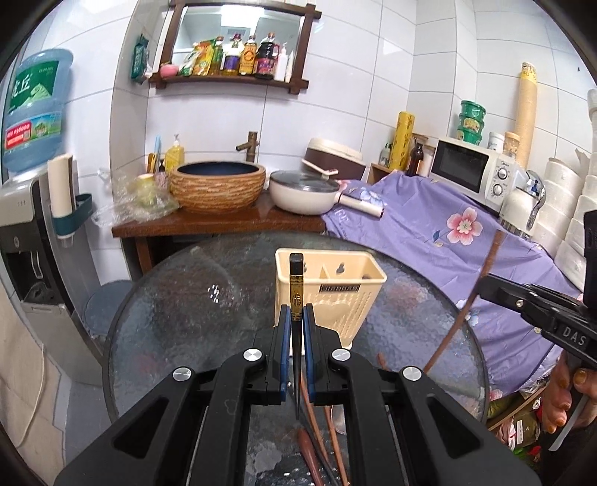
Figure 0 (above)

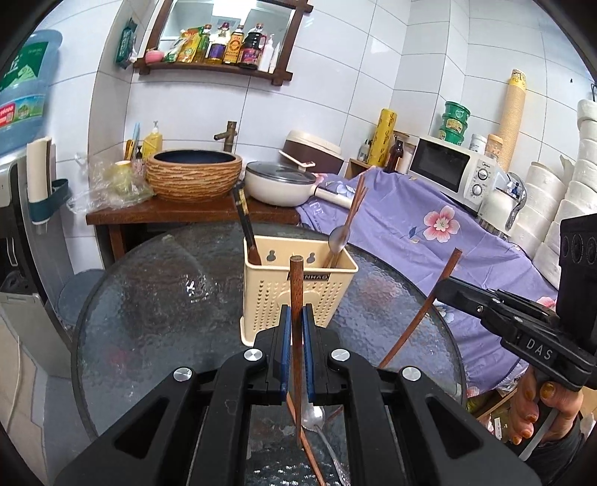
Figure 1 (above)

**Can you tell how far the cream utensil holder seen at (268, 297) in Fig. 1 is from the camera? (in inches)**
11.0 inches

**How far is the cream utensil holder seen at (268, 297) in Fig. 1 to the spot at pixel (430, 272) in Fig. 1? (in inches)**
26.7 inches

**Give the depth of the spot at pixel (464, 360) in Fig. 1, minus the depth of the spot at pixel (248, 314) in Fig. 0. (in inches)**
5.7 inches

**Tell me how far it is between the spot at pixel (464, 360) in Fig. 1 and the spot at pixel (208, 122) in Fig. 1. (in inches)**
56.9 inches

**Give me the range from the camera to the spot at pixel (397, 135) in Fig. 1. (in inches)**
42.9 inches

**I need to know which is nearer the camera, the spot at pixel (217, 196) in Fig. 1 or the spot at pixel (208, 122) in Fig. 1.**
the spot at pixel (217, 196) in Fig. 1

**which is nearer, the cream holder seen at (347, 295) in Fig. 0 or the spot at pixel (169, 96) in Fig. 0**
the cream holder seen at (347, 295) in Fig. 0

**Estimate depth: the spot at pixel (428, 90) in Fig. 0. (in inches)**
37.4 inches

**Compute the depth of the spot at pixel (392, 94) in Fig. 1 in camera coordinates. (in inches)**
45.3 inches

